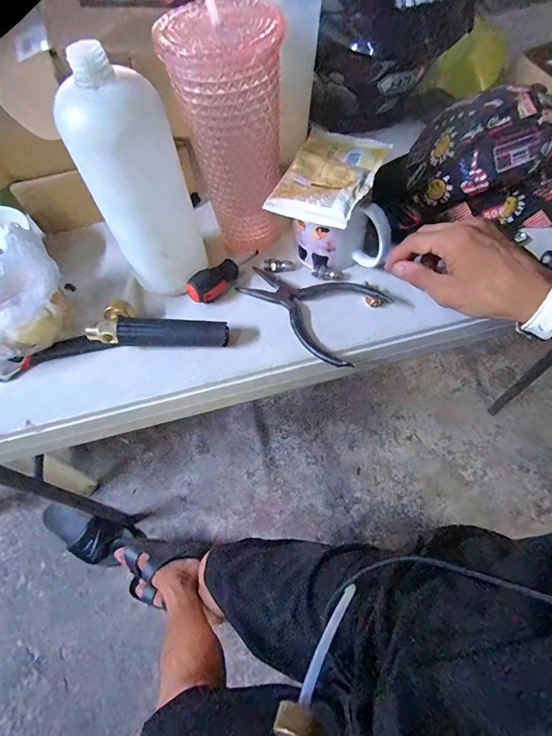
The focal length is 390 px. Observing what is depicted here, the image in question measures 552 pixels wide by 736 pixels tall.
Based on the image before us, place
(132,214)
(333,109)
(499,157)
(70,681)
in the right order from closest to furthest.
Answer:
(132,214), (499,157), (333,109), (70,681)

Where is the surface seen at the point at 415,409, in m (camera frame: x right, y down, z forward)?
(0.399, 0.118, 1.100)

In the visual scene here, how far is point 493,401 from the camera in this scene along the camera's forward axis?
1088 mm

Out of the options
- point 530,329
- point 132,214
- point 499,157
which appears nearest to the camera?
point 530,329

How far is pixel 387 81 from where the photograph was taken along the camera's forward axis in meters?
0.483

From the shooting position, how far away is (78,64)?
0.275 metres

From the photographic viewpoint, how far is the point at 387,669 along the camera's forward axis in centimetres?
36.8

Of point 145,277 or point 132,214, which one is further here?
point 145,277

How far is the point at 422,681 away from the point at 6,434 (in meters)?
0.456

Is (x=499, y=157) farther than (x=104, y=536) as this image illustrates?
No

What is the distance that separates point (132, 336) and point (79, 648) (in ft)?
2.994

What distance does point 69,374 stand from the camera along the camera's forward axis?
39.2 centimetres

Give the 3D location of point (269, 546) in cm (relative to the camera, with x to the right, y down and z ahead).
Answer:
(-0.8, 24.8, 53.7)

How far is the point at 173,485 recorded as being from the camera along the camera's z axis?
104.0cm

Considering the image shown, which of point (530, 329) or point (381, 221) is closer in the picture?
point (530, 329)

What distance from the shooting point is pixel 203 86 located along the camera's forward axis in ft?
0.994

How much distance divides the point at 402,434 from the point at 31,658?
1048 millimetres

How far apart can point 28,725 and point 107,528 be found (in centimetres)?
40.3

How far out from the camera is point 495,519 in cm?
96.1

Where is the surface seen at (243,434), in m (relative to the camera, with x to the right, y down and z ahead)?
(-0.093, 0.189, 1.087)

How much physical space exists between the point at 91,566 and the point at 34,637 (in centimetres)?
17.7

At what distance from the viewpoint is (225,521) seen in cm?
100.3

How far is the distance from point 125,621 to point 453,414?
99.2 cm
